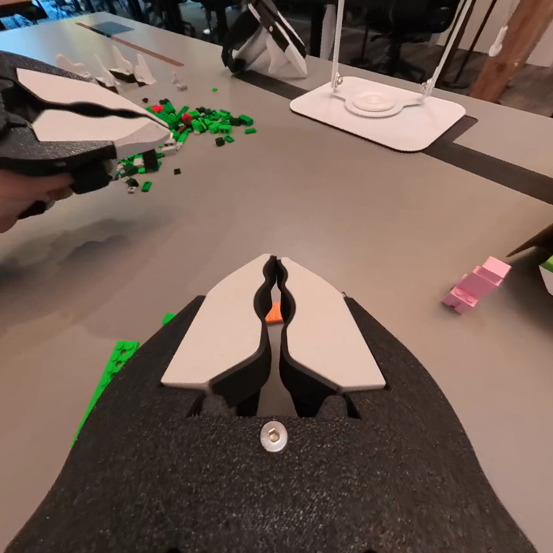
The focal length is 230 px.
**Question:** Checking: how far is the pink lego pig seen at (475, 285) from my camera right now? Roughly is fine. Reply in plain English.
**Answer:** It's 160 millimetres away.

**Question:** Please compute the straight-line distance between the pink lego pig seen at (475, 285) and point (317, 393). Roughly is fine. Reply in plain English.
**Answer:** Around 158 millimetres.

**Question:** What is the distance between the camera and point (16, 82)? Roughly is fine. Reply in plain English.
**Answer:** Looks like 151 millimetres.

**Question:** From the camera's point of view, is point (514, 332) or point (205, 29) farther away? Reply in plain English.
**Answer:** The more distant is point (205, 29).

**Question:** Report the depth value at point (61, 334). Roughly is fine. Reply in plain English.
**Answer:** Estimated at 180 millimetres.

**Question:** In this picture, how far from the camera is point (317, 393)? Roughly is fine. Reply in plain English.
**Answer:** The depth is 67 millimetres.

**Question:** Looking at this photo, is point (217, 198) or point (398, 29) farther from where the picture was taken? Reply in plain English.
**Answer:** Probably point (398, 29).

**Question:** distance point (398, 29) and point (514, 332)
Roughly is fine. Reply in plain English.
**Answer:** Close to 1741 millimetres.

